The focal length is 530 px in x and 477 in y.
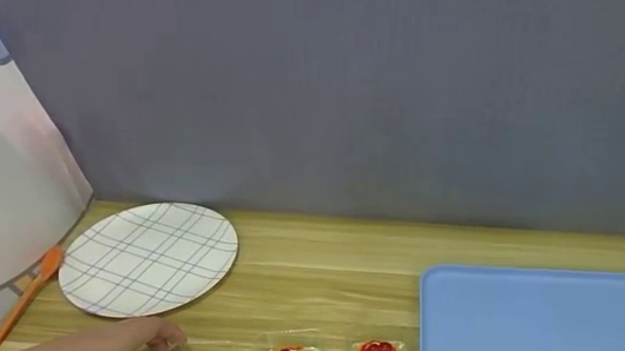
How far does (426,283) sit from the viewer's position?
591mm

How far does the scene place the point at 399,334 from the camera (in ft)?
1.762

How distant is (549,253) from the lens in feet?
2.025

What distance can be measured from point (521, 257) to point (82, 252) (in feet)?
1.731

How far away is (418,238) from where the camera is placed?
2.129 feet

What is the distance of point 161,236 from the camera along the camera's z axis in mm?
695

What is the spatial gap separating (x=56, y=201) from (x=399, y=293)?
1.414ft

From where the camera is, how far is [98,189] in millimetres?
757

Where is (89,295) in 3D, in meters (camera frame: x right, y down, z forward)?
(-0.244, 0.149, 0.620)

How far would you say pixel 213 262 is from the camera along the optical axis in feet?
2.125

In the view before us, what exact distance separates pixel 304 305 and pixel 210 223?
0.640 ft

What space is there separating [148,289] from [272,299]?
0.142 meters

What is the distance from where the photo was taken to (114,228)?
710mm

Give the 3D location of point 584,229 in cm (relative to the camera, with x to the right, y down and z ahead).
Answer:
(34.6, 7.5, 63.5)

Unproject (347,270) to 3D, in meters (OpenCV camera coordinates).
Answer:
(0.042, 0.124, 0.617)

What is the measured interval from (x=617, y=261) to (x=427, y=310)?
0.262 m

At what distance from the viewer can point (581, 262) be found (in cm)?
60.7

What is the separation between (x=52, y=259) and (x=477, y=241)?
1.666 feet
